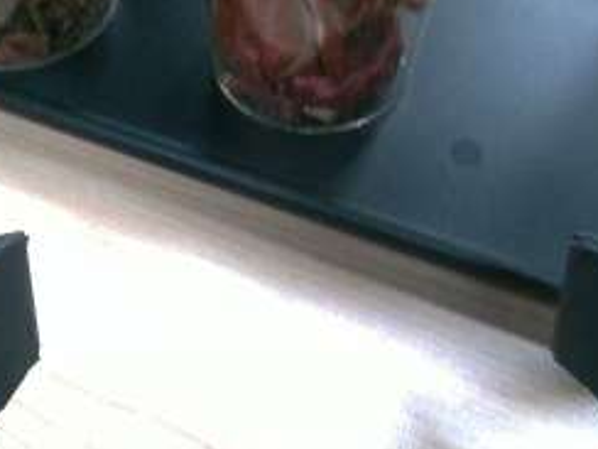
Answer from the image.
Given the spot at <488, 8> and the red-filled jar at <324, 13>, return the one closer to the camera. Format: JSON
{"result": "red-filled jar at <324, 13>"}

